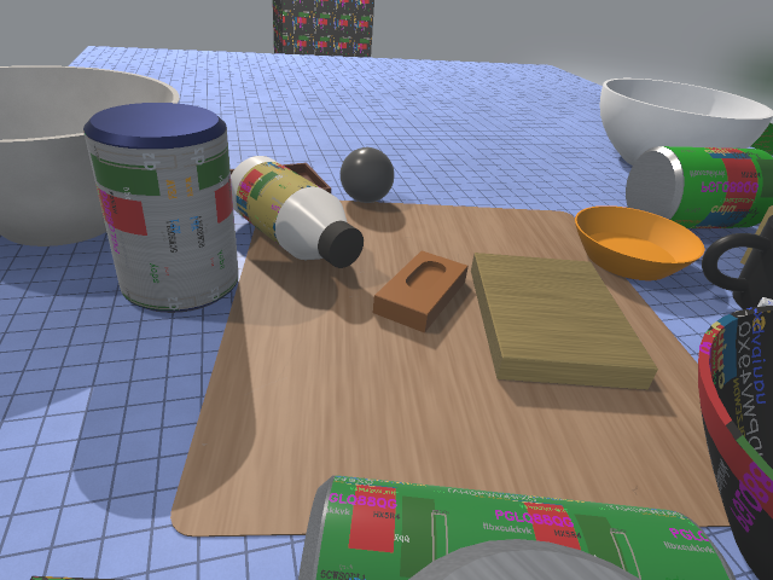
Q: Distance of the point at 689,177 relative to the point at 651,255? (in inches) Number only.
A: 3.1
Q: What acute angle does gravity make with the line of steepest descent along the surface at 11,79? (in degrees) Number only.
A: 24
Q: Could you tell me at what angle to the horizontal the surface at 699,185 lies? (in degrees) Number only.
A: 63
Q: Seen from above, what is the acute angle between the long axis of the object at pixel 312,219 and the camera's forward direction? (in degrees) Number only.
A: 44
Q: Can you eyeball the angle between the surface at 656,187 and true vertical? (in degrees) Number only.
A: 0
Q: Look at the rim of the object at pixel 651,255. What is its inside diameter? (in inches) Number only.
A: 3.8
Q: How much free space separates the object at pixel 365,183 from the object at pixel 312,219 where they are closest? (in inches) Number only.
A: 1.9
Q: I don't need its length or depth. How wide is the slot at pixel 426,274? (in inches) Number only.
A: 0.7
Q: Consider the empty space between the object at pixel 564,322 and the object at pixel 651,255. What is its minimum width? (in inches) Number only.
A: 0.6
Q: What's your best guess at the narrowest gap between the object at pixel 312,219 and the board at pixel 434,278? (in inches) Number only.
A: 1.2
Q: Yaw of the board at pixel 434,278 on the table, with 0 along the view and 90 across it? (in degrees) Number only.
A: 25
